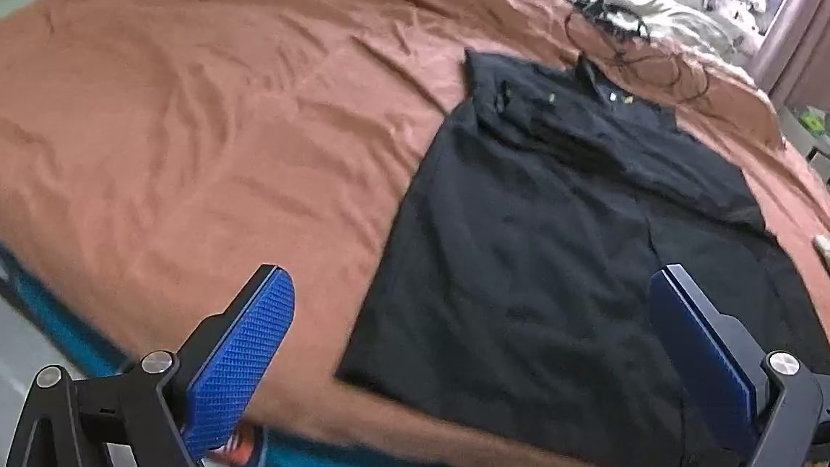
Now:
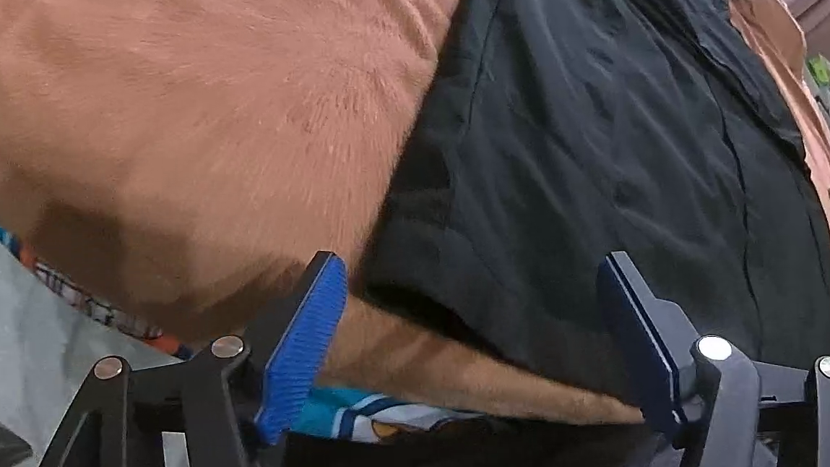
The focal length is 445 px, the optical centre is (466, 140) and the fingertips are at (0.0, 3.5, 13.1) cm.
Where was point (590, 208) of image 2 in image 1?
[484, 327]
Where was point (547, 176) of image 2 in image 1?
[449, 313]
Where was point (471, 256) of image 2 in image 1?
[395, 359]
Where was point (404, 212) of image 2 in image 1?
[357, 340]
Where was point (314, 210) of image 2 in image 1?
[313, 344]
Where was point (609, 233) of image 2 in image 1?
[498, 341]
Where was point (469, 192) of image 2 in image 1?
[393, 328]
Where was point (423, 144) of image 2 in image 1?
[369, 305]
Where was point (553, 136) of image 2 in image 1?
[456, 288]
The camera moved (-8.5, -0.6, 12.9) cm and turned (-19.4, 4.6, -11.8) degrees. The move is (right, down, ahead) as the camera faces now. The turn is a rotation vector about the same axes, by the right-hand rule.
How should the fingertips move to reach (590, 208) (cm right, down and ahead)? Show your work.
Same point in image 1: (484, 327)
Lens distortion: small
With the camera's turn undone = (484, 327) rotated by (19.4, -4.6, 11.8) degrees = (427, 164)
Disparity in x = 427 - 590 = -163 px
Pixels from centre = 427 - 466 = -39 px
Depth = (focal length · move right - pixels from centre · move ahead) / disparity = (445 · (-8.5) - (-39) · 12.9) / (-163) = (-3782.5 - (-503.1)) / (-163) = -3279.4 / (-163) = 20.1 cm
Right of the camera ≈ 5.8 cm
Down from the camera ≈ 3.2 cm
From the fingertips = (right, down, depth) - fingertips = (5.8, 3.2, 20.1) - (0.0, 3.5, 13.1) = (5.8, -0.3, 7.0) cm
Would the fingertips close on that exact spot? no
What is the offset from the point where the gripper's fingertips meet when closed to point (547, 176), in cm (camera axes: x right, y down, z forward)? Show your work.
Same point in image 1: (449, 313)
Lens distortion: small
With the camera's turn undone = (449, 313) rotated by (19.4, -4.6, 11.8) degrees = (397, 146)
Disparity in x = 397 - 547 = -150 px
Pixels from centre = 397 - 466 = -69 px
Depth = (focal length · move right - pixels from centre · move ahead) / disparity = (445 · (-8.5) - (-69) · 12.9) / (-150) = (-3782.5 - (-890.1)) / (-150) = -2892.4 / (-150) = 19.3 cm
Right of the camera = (x - centre x) · depth / focal length = (547 - 466) · 19.3 / 445 = 3.5 cm
Down from the camera = (y - centre y) · depth / focal length = (176 - 140) · 19.3 / 445 = 1.6 cm
From the fingertips = (right, down, depth) - fingertips = (3.5, 1.6, 19.3) - (0.0, 3.5, 13.1) = (3.5, -1.9, 6.2) cm
Would the fingertips close on that exact spot? no
